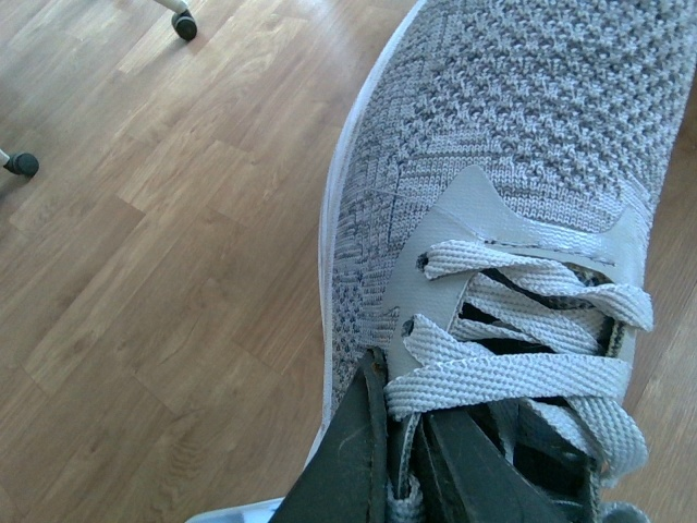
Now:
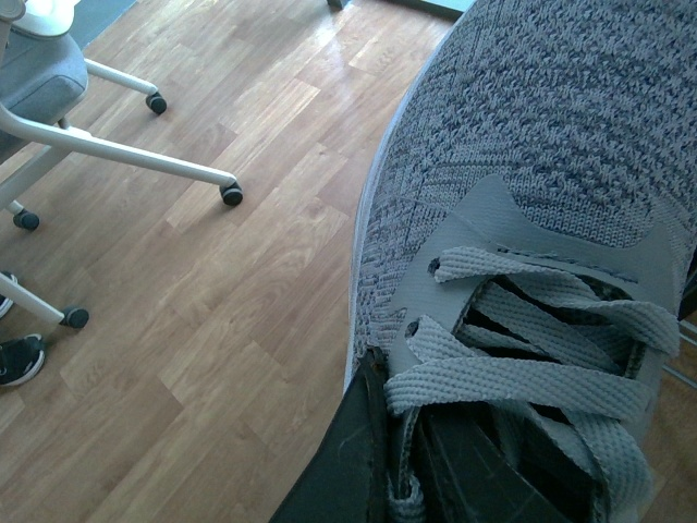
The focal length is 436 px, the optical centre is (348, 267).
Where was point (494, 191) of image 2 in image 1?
moved
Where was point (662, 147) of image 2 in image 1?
moved
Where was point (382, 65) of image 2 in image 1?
hidden
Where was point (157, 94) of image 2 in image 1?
hidden
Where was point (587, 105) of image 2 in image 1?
moved
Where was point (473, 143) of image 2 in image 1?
moved
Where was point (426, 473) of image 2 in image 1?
on the gripper
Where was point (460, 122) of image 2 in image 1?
moved
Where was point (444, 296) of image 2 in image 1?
moved
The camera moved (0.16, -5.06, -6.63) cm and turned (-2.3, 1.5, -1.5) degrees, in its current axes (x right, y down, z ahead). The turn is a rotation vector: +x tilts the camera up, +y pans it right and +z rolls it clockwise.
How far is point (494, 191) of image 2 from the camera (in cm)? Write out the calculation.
Match in image 1: it moved, so can't triangulate
Depth by eye ≈ 9.8 cm
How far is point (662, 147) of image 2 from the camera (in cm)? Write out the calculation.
Match in image 1: it moved, so can't triangulate
Depth by eye ≈ 9.5 cm
